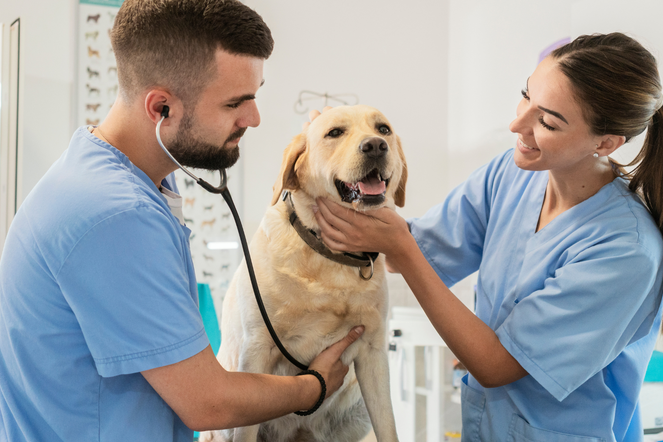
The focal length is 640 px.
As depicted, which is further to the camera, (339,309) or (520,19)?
(520,19)

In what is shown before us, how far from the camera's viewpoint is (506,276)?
1.29 meters

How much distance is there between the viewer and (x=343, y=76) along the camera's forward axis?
12.7 ft

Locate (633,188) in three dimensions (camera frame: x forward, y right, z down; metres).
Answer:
(1.22, 0.58, -0.06)

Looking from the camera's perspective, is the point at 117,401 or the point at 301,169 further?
the point at 301,169

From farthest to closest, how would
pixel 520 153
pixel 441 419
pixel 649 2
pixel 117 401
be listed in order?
pixel 441 419 → pixel 649 2 → pixel 520 153 → pixel 117 401

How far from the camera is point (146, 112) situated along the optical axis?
3.08ft

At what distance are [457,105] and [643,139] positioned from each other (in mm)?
1970

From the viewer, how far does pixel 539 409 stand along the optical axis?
1.18 m

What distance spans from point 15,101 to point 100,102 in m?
0.79

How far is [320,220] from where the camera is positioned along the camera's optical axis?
1.31 metres

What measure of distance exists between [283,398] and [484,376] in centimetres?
38

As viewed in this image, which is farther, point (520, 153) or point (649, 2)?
point (649, 2)

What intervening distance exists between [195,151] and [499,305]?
697 millimetres

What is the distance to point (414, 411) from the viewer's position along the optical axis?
130 inches

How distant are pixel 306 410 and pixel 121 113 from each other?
578 mm

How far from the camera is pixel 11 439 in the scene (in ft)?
2.84

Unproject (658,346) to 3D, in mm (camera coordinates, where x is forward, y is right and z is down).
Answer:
(2421, 1251, 480)

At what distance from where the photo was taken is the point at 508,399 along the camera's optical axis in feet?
4.02

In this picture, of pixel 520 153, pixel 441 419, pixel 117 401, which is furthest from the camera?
pixel 441 419

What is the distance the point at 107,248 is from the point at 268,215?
0.63 metres

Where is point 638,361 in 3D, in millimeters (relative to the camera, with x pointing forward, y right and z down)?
(1193, 579, 264)

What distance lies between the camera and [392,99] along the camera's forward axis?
400 cm
